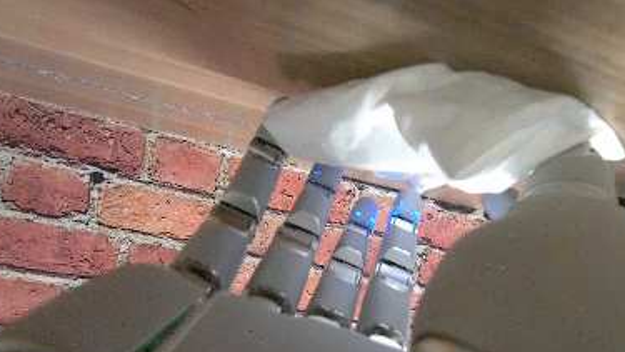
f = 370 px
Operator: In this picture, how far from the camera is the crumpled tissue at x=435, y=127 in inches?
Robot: 3.8 inches
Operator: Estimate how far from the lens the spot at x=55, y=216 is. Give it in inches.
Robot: 20.5 inches
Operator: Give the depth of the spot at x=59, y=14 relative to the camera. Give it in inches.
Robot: 5.9 inches
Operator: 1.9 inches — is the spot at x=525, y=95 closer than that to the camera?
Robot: no
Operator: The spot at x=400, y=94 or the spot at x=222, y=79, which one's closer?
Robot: the spot at x=400, y=94
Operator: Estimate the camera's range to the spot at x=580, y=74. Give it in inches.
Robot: 3.4 inches
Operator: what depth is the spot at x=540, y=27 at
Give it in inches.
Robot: 2.9 inches
